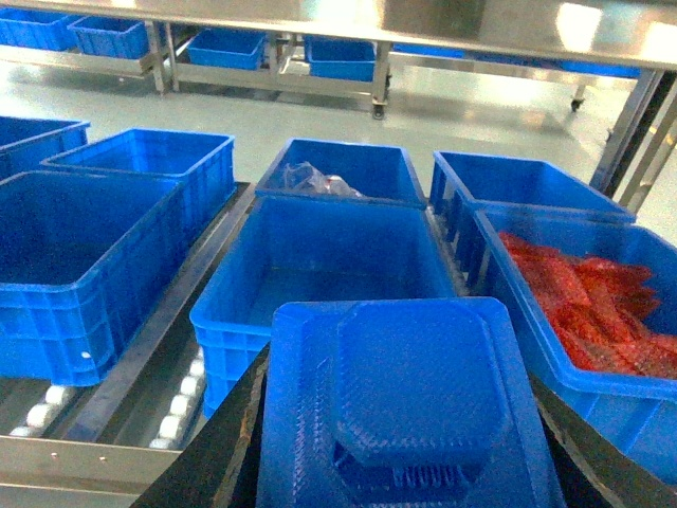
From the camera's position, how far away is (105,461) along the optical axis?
1.659 ft

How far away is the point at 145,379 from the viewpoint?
59.4 centimetres

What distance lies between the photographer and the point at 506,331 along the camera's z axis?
0.251ft

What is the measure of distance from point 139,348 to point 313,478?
2.110ft

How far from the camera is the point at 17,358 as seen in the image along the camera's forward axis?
0.55 meters

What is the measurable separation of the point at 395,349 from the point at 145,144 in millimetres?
1345

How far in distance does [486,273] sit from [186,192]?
2.054 ft

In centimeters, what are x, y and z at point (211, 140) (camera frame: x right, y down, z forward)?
(-39.1, -35.6, 121.6)

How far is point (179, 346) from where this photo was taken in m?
0.67

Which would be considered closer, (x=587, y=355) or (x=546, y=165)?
(x=587, y=355)

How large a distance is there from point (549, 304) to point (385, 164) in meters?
0.69

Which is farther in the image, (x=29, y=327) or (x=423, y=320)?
(x=29, y=327)

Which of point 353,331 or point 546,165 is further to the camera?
point 546,165

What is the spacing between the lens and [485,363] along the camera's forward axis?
7.2 centimetres

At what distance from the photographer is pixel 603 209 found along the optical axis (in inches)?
37.42

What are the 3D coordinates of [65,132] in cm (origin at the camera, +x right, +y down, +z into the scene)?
(-75.0, -35.1, 112.7)

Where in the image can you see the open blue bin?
(329, 266)

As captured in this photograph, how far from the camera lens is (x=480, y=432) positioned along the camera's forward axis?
2.52 inches
